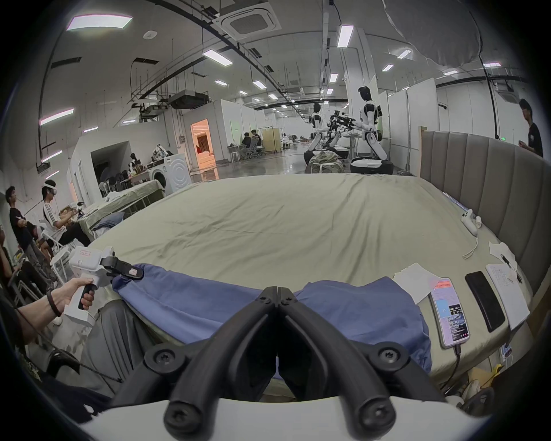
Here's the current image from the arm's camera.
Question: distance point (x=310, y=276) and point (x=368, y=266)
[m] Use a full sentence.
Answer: A straight line from point (x=310, y=276) to point (x=368, y=266) would be 0.13 meters long.

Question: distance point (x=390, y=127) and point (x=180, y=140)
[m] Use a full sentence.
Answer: A straight line from point (x=390, y=127) to point (x=180, y=140) would be 8.41 meters long.

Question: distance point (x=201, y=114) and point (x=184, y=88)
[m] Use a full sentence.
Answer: A straight line from point (x=201, y=114) to point (x=184, y=88) would be 1.73 meters long.

